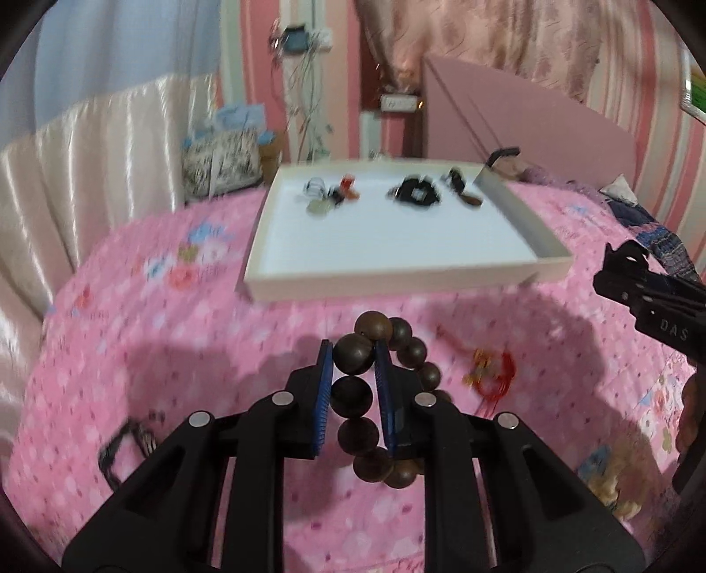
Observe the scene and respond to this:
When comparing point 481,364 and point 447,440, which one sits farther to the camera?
point 481,364

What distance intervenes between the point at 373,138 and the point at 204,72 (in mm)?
748

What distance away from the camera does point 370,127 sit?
0.99 m

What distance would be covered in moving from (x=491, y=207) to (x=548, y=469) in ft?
1.24

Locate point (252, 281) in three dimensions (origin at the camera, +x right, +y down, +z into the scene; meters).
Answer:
(-0.078, 0.001, 0.202)

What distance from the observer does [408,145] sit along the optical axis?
1.07m

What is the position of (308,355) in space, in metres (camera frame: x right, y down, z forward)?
(-0.032, 0.054, 0.192)

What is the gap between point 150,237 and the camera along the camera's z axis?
30.1 cm

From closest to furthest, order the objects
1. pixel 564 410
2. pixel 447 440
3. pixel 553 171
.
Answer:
pixel 447 440 → pixel 564 410 → pixel 553 171

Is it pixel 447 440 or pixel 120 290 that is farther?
pixel 120 290

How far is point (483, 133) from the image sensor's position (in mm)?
926

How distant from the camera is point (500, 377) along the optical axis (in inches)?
6.72

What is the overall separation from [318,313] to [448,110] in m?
1.02

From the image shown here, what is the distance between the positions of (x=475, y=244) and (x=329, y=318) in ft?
0.61

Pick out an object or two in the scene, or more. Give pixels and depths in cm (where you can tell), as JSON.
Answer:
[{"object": "brown wooden bead bracelet", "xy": [354, 393]}, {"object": "red-and-gold charm", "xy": [490, 375], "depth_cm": 17.3}, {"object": "tray", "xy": [398, 283], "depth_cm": 21.7}]

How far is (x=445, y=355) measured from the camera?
0.619 feet

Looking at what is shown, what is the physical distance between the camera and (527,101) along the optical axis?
0.86 meters

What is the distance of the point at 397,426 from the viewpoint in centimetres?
6.8
